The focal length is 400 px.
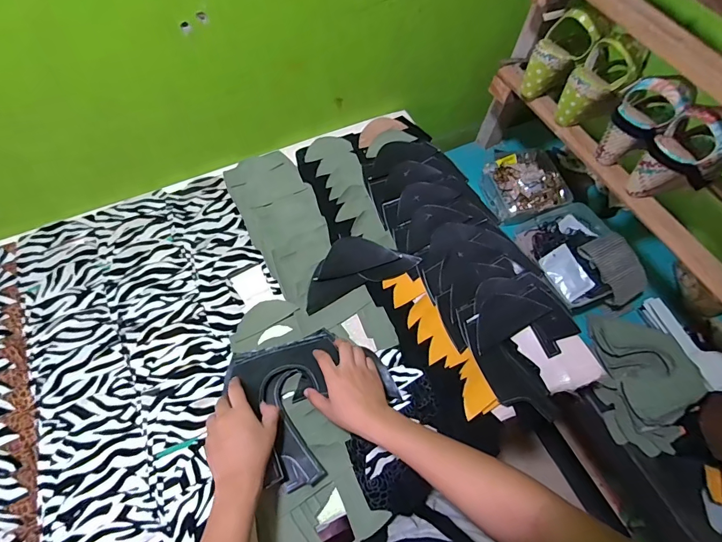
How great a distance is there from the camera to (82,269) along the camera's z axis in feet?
2.106

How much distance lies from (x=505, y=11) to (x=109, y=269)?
871 mm

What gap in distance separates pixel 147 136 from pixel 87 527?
0.547 meters

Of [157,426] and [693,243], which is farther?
[693,243]

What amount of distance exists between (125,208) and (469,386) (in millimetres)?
643

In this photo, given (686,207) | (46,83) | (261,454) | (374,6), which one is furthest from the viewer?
(686,207)

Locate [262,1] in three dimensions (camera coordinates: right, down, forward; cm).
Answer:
(-13.5, -36.9, 55.3)

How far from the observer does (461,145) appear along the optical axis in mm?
1040

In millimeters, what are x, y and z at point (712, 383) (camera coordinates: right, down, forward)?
(639, 205, 740)

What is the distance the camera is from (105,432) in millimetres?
539

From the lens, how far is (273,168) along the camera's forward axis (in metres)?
0.762

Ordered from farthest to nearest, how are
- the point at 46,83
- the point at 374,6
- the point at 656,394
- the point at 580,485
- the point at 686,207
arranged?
the point at 580,485, the point at 686,207, the point at 656,394, the point at 374,6, the point at 46,83

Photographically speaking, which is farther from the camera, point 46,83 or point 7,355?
point 7,355

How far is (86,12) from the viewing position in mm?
472

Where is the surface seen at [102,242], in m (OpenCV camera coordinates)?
(-0.428, -0.048, 0.667)

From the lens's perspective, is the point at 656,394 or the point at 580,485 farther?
the point at 580,485

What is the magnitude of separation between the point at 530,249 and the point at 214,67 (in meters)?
0.655

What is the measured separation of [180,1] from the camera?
511 mm

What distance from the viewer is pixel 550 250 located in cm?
80.6

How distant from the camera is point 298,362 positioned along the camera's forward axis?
585 mm

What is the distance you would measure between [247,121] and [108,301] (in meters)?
0.373

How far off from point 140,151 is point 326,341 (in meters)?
0.438

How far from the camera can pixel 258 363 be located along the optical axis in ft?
1.876
